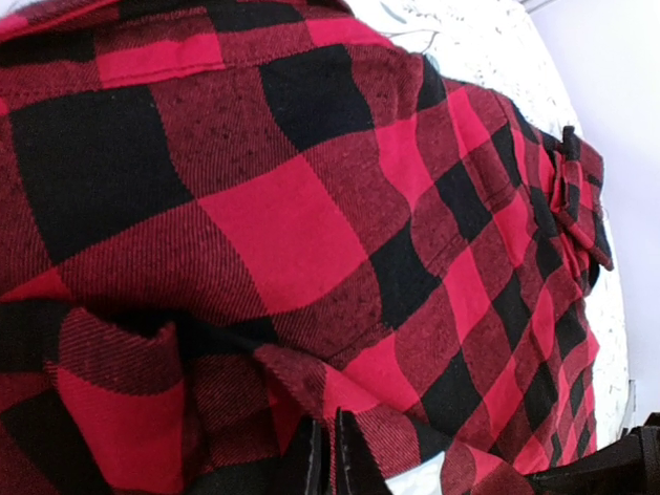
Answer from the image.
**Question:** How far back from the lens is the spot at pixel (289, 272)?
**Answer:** around 9.6 centimetres

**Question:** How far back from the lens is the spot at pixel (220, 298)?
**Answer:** around 8.4 centimetres

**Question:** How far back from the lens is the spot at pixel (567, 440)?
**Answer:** around 24.9 centimetres

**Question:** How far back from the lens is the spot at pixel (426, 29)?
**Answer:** around 20.7 centimetres

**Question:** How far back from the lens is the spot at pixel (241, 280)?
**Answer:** around 8.7 centimetres

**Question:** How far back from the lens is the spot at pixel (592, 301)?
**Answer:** around 32.6 centimetres

